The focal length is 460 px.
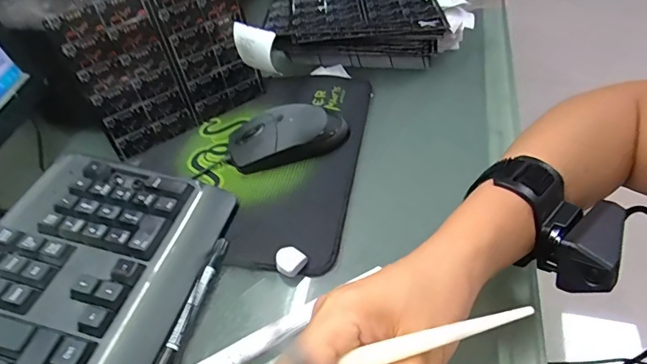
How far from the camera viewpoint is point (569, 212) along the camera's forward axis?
0.29 meters

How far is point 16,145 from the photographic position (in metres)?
0.49

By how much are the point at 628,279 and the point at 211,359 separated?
50.0 centimetres

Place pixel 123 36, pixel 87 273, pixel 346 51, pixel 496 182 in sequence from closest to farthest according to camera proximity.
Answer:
pixel 496 182 < pixel 87 273 < pixel 123 36 < pixel 346 51

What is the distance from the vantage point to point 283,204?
0.40m

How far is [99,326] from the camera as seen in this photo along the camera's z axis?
30.4 centimetres

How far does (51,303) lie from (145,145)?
0.616 feet

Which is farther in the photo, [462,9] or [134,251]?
[462,9]

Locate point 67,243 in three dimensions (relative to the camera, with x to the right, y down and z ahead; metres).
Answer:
(-0.192, 0.046, 0.345)

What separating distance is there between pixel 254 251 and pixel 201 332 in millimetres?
74

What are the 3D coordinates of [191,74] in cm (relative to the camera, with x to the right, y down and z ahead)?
(-13.1, -10.7, 45.6)

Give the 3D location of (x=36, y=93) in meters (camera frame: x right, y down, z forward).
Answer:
(-0.265, -0.082, 0.426)

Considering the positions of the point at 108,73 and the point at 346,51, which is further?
the point at 346,51

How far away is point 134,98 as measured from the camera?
0.43 meters

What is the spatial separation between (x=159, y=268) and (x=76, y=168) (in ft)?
0.43

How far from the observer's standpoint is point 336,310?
0.21m

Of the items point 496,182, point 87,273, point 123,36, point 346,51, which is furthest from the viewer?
point 346,51

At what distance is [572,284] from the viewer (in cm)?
26.7

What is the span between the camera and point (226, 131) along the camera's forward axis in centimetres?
47.2

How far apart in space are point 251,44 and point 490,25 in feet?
1.03

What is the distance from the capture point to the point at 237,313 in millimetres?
334

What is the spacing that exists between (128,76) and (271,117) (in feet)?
0.44

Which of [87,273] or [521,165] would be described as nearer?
[521,165]
